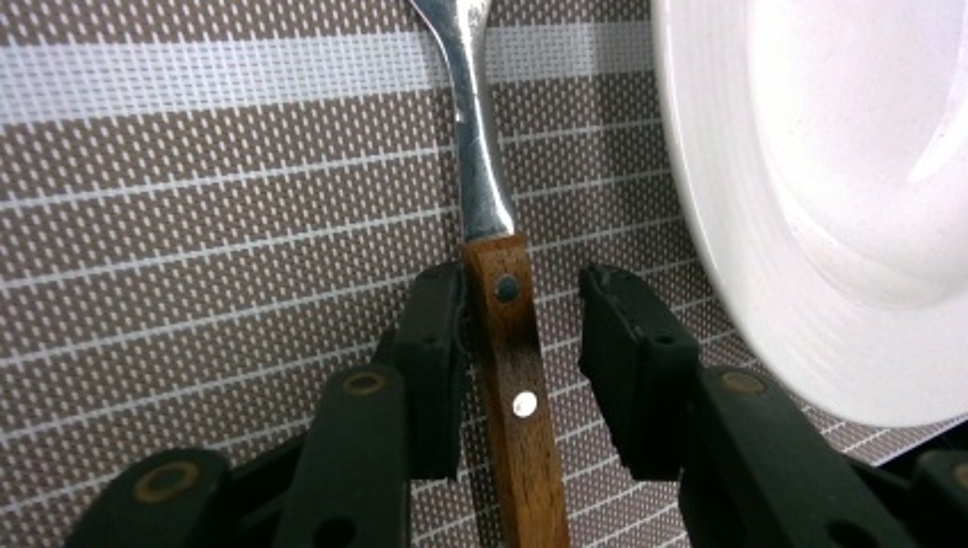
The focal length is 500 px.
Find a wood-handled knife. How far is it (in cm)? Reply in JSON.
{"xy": [496, 254], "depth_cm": 8.8}
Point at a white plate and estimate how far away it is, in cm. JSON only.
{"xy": [816, 87], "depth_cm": 13.3}
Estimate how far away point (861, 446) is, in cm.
18.7
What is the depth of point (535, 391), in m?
0.093
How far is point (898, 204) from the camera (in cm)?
14.7
